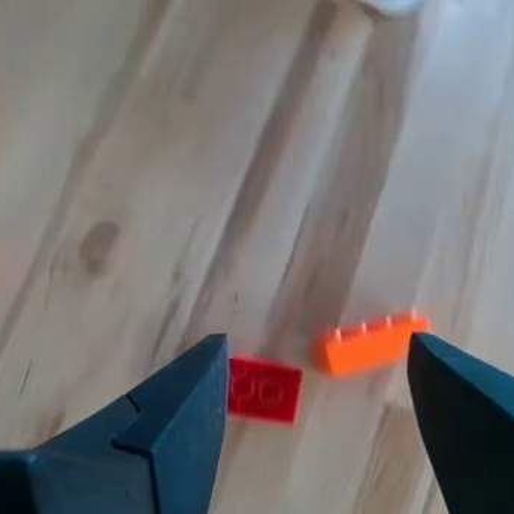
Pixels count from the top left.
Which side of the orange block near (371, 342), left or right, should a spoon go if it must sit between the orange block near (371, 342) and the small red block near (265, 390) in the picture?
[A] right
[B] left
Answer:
[B]
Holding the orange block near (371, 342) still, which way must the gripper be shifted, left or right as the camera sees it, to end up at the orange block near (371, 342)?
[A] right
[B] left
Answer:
[A]
